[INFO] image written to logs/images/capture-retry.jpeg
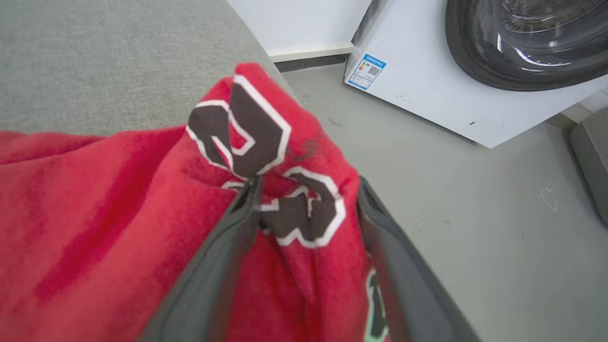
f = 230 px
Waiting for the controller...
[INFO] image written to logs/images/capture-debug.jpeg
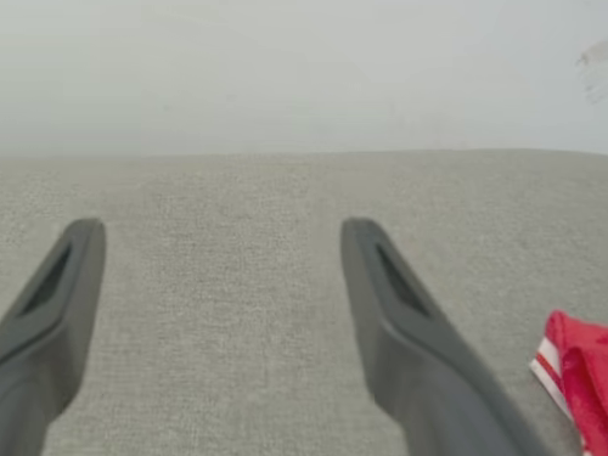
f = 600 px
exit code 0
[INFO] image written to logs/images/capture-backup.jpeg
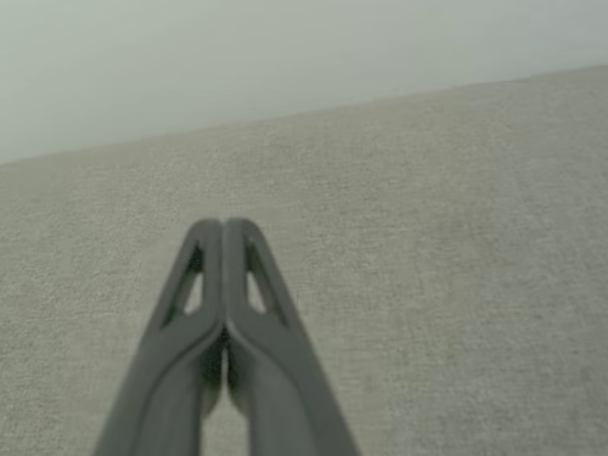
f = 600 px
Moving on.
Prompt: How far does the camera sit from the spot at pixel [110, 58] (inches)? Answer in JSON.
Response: {"estimate_in": 26.1}

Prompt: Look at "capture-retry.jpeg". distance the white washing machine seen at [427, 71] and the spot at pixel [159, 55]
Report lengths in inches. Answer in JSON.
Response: {"estimate_in": 25.0}

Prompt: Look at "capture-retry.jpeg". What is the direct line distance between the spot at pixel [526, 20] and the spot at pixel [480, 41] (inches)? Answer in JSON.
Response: {"estimate_in": 3.6}

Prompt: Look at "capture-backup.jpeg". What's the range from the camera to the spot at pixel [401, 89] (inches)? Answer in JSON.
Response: {"estimate_in": 26.9}

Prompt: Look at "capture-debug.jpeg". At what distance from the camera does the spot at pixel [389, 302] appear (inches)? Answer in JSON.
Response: {"estimate_in": 3.6}

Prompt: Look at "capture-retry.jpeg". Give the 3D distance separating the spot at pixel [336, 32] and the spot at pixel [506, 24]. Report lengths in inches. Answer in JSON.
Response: {"estimate_in": 15.4}

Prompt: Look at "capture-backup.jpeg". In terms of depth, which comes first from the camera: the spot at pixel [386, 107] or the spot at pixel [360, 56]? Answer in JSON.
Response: {"estimate": "spot at pixel [386, 107]"}

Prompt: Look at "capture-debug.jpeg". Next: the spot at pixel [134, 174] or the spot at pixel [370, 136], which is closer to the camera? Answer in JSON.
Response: {"estimate": "spot at pixel [134, 174]"}

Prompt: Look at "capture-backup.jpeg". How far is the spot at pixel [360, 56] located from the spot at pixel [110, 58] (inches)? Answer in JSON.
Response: {"estimate_in": 11.3}

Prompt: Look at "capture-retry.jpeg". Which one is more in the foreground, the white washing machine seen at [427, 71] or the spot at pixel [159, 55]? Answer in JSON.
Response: {"estimate": "spot at pixel [159, 55]"}

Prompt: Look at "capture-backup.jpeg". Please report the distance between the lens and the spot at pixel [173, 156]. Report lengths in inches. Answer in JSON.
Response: {"estimate_in": 18.3}

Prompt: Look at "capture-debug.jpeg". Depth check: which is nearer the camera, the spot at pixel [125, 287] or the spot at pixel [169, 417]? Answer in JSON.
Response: {"estimate": "spot at pixel [169, 417]"}

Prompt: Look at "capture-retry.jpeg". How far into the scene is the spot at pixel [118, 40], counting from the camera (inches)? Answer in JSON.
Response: {"estimate_in": 6.1}

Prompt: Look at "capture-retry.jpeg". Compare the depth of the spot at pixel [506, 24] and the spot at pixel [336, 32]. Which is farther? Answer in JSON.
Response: {"estimate": "spot at pixel [336, 32]"}

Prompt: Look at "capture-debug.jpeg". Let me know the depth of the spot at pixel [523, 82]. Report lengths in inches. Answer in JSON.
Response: {"estimate_in": 25.7}

